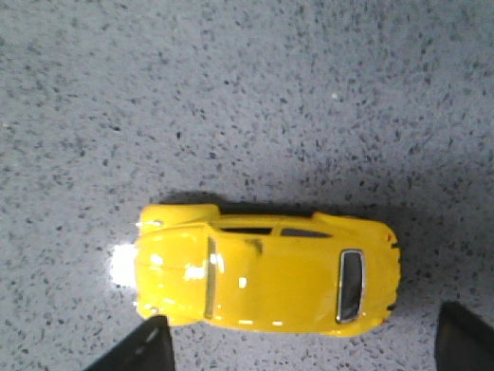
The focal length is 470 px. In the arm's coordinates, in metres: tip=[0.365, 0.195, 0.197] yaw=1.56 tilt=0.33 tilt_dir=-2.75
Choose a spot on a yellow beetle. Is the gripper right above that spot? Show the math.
Yellow beetle: pixel (320, 272)
Spot straight below the gripper: (329, 300)
Offset right in the picture ≈ -0.002 m
Offset up in the picture ≈ 0.010 m
Picture right, in the arm's axes = (cos(yaw), sin(yaw)) = (cos(1.56), sin(1.56)) = (0.011, 1.000)
Picture up, in the arm's axes = (-sin(yaw), cos(yaw)) = (-1.000, 0.011)
Move = offset right * picture right + offset up * picture up = -0.002 * (0.011, 1.000) + 0.010 * (-1.000, 0.011) = (-0.010, -0.002) m
Goal = tip + move = (0.365, 0.195) + (-0.010, -0.002) = (0.355, 0.193) m
Distance to move = sqrt((-0.010)^2 + (-0.002)^2) = 0.010 m
Lined up (within 0.02 m)? 0.010 < 0.02, so yes
